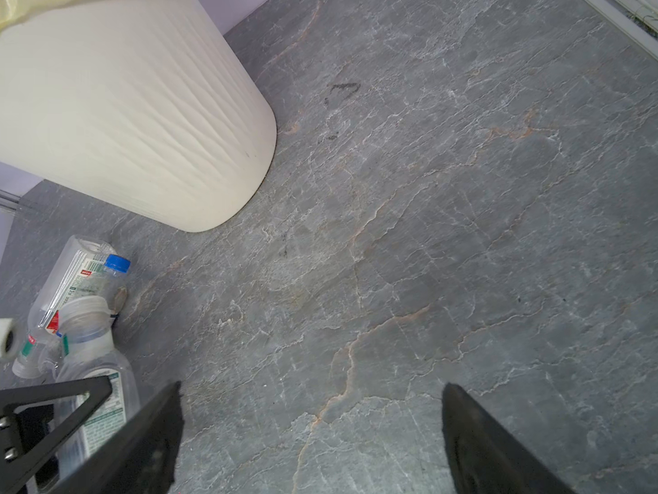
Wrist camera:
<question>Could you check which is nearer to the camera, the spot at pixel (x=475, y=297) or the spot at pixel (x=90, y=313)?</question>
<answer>the spot at pixel (x=475, y=297)</answer>
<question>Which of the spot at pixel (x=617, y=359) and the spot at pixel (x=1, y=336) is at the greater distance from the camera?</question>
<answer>the spot at pixel (x=1, y=336)</answer>
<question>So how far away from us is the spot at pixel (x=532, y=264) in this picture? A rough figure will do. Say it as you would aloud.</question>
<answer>ten inches</answer>
